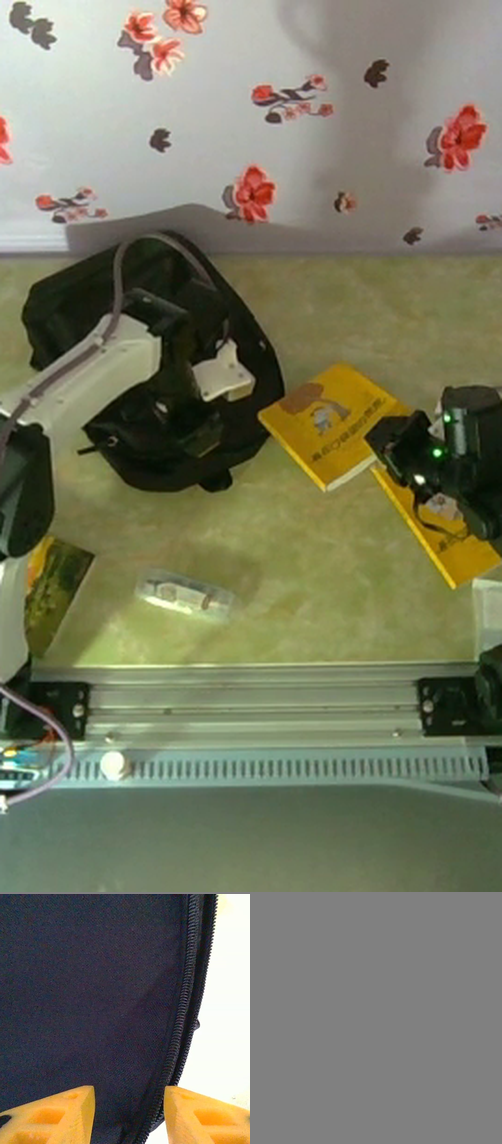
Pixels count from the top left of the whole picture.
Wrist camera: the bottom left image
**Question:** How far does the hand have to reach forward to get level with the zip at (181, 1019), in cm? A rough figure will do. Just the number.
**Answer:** 3

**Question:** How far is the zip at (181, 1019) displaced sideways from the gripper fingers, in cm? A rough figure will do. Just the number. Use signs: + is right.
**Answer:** 3

